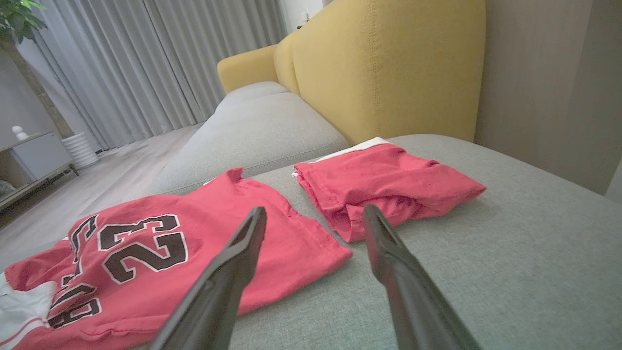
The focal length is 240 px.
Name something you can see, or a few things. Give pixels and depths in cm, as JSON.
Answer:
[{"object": "mustard-yellow upholstered backrest", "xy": [388, 68], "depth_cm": 51.7}]

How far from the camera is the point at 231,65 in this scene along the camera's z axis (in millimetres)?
2492

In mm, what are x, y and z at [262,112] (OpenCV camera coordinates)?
(-195, -328, 955)

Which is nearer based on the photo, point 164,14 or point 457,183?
point 457,183

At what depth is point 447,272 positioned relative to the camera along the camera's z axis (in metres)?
0.188

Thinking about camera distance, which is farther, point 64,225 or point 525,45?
point 64,225

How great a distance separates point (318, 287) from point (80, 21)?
421.1 cm

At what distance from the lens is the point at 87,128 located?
311.3 centimetres

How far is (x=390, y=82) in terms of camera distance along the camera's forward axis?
1.743ft

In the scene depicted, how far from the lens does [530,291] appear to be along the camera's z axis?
16.5 cm

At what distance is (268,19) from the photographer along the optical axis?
3.050 m

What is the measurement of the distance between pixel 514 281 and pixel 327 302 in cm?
14.1

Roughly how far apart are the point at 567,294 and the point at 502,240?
0.057 metres

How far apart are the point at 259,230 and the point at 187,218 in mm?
233

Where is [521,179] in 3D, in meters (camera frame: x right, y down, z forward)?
(0.244, -0.017, 0.272)

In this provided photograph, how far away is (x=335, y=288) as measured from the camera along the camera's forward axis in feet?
0.637

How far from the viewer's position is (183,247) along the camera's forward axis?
258 millimetres

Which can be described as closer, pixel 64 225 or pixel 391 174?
pixel 391 174
